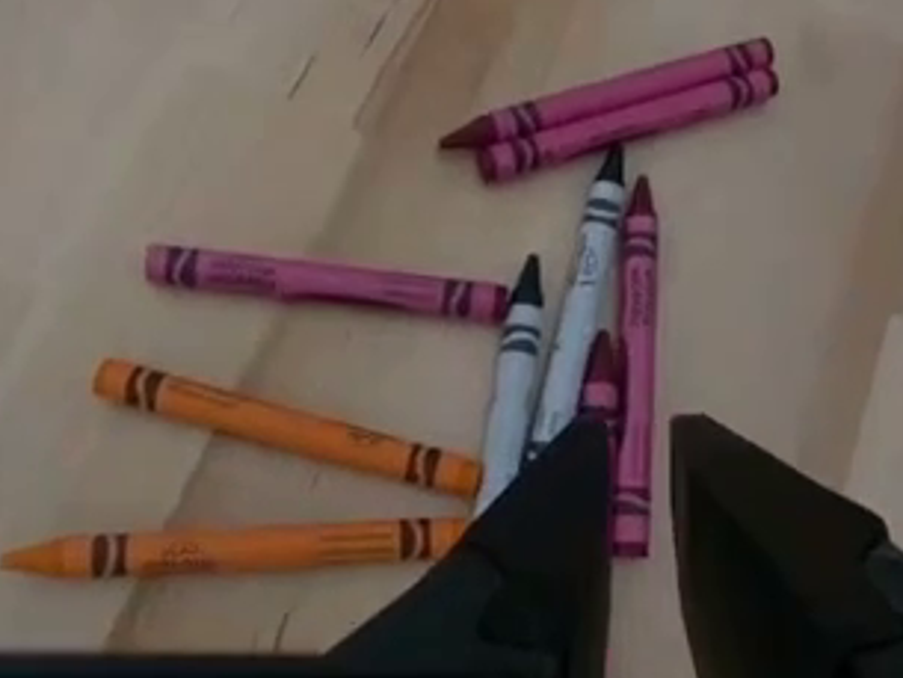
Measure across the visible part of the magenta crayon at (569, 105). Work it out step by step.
Real size ≈ 9.1 cm
Edges: (441, 142), (772, 49)
Size in pixels = sqrt((772 - 441)^2 + (142 - 49)^2) = 344 px
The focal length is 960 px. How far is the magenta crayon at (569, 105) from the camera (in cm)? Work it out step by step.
Distance = focal length * real size / size in pixels = 960 * 9.1 / 344 = 25.4 cm
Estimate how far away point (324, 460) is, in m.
0.20
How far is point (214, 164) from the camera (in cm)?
22.4
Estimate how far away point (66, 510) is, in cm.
19.7
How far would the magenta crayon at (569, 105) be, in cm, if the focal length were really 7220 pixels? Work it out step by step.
Distance = focal length * real size / size in pixels = 7220 * 9.1 / 344 = 191.0 cm
